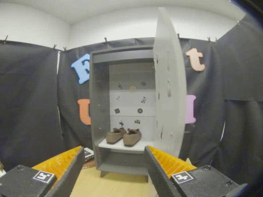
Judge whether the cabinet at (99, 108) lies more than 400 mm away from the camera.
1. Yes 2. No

1

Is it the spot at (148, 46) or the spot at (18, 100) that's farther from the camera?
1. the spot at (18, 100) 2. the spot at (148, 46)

1

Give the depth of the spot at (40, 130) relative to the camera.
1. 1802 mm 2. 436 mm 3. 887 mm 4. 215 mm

3

